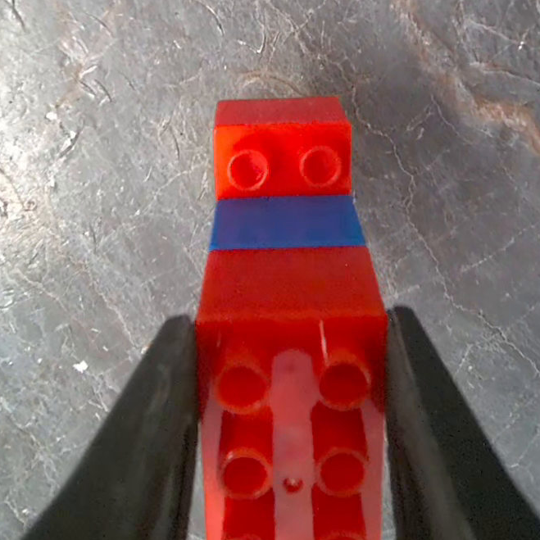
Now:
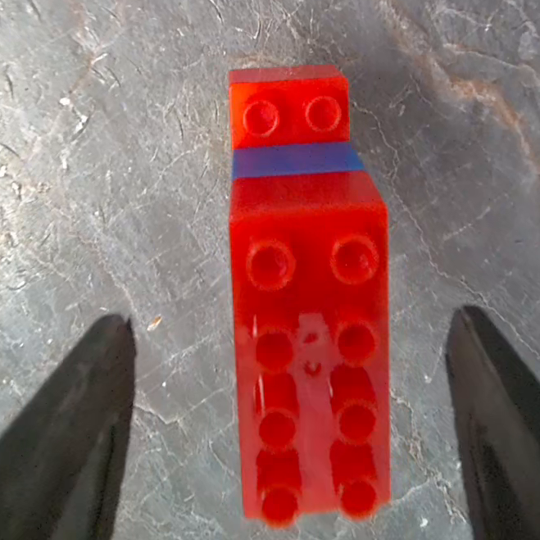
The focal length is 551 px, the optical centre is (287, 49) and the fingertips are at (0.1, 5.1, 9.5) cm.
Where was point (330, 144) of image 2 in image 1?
[328, 199]
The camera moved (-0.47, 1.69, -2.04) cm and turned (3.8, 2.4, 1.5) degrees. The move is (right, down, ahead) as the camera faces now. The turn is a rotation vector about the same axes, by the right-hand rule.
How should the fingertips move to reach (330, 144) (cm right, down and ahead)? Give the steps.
In image 1: (328, 199)
Lens distortion: small
Without the rotation = (328, 199) rotated by (-3.8, -2.4, -1.5) degrees = (310, 238)
Shift in y = 238 - 144 = 94 px
Pixels from centre = 238 - 49 = 189 px
Depth = (focal length · move down - pixels from centre · move ahead) / shift = (551 · 1.69 - 189 · (-2.04)) / 94 = (931.19 - (-385.56)) / 94 = 1316.75 / 94 = 14.0 cm
Right of the camera ≈ 1.1 cm
Down from the camera ≈ 2.2 cm
Offset = (right, down, depth) - fingertips = (1.1, 2.2, 14.0) - (0.1, 5.1, 9.5) = (1.0, -2.9, 4.5) cm
Between the fingers? no
